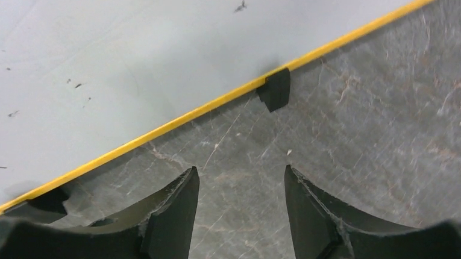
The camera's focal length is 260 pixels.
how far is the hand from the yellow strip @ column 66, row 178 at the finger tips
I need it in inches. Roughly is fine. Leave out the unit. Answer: 4
